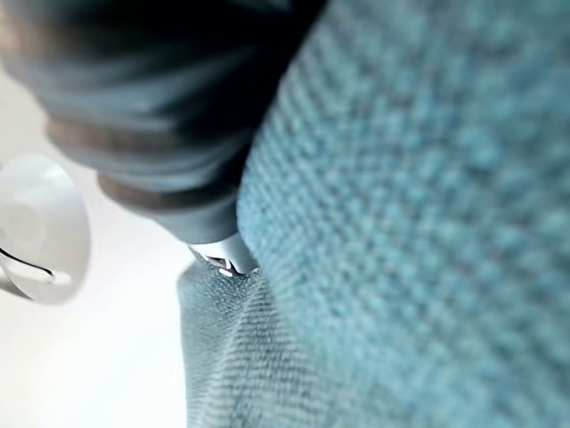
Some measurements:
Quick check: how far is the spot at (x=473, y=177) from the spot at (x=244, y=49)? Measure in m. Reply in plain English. The actual distance between the spot at (x=473, y=177) and the spot at (x=244, y=49) is close to 0.056m.
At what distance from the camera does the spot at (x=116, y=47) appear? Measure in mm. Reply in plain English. The spot at (x=116, y=47) sits 58mm from the camera.
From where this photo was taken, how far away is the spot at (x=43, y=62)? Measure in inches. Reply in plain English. The spot at (x=43, y=62) sits 2.5in from the camera.
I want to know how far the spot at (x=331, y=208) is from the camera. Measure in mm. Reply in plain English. In this image, the depth of the spot at (x=331, y=208) is roughly 67mm.
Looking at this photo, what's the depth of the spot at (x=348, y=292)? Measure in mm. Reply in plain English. The spot at (x=348, y=292) lies at roughly 68mm from the camera.
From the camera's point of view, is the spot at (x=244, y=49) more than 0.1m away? Nope
